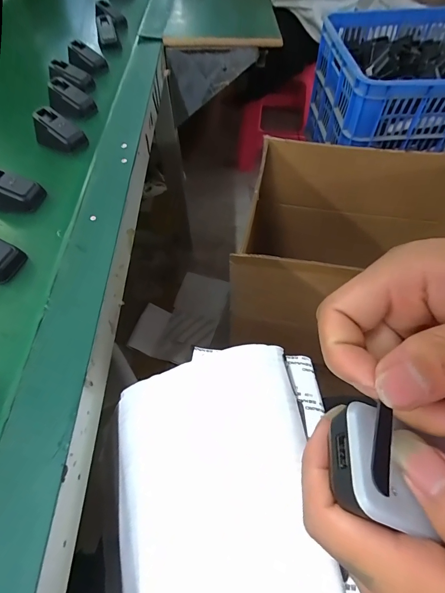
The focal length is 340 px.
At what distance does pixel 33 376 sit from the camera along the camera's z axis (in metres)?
0.280

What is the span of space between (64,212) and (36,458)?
0.272 metres

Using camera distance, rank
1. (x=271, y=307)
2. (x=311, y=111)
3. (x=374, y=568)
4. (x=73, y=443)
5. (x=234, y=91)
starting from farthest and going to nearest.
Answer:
(x=234, y=91), (x=311, y=111), (x=271, y=307), (x=73, y=443), (x=374, y=568)

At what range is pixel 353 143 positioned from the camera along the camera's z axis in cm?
71.7

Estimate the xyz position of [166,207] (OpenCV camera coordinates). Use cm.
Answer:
(-25.1, -40.0, 149.4)

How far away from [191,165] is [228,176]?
0.207 meters

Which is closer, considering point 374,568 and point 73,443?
point 374,568

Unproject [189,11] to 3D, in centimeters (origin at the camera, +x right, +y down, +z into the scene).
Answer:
(-10.1, -87.7, 101.7)

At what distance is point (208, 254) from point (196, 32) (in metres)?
0.718

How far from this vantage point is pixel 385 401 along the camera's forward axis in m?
0.126

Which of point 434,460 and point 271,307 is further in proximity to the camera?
point 271,307

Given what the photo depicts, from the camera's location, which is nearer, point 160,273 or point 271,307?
point 271,307

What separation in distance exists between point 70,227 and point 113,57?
1.691 feet

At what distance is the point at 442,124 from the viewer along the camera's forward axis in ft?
2.256

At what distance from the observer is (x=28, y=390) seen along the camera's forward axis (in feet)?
0.900

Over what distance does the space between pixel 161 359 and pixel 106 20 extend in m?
0.852

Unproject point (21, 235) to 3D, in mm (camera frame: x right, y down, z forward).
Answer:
(-230, -70, 383)

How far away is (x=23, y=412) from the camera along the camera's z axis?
0.266m

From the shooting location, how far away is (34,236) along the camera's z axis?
0.381m

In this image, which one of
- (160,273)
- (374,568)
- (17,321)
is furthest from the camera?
(160,273)

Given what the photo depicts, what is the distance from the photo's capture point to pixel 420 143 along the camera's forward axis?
2.369ft

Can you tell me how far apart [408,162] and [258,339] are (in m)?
0.490

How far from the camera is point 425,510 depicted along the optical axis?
0.124m
